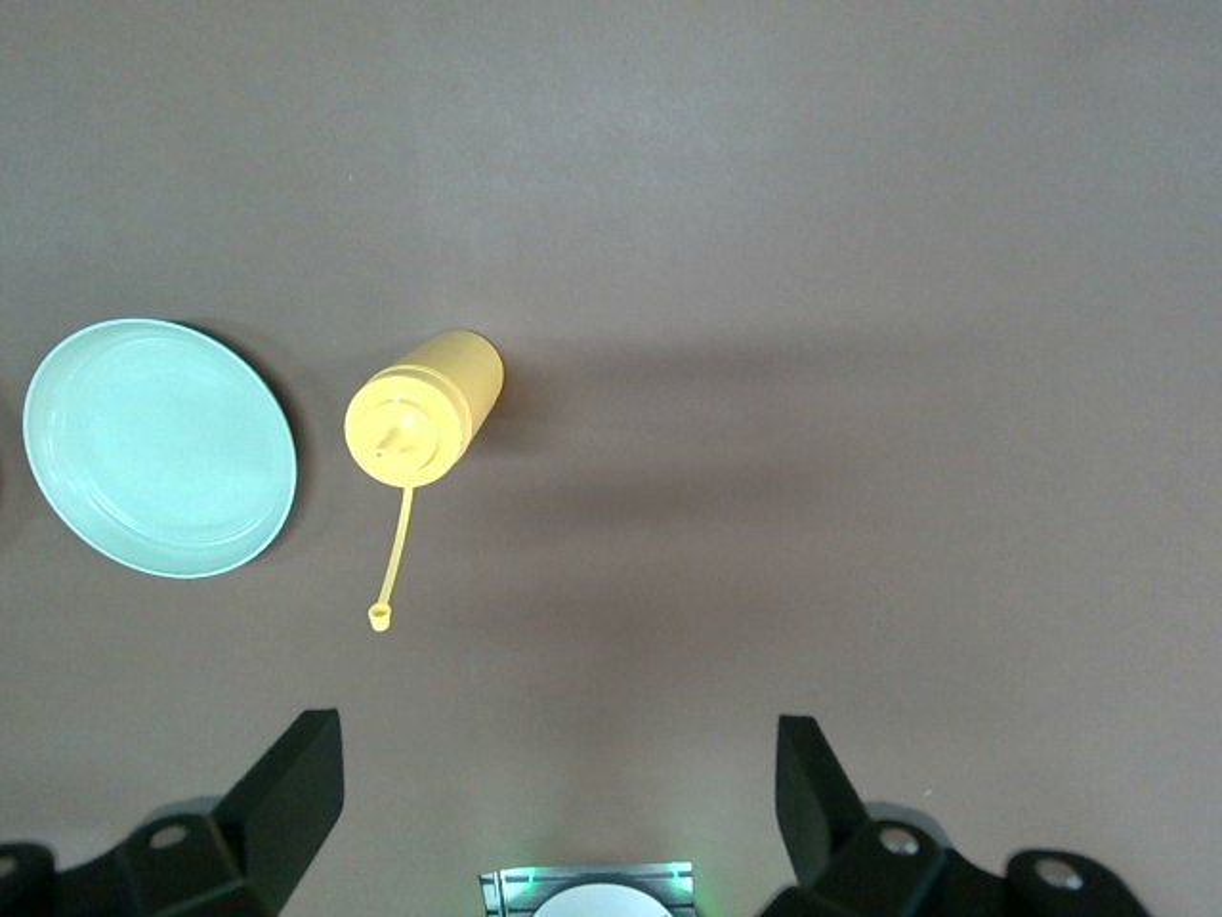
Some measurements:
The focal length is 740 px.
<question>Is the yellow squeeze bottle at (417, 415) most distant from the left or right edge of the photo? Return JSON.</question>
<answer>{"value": "right"}</answer>
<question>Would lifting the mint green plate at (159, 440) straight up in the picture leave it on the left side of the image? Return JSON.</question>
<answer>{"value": "yes"}</answer>
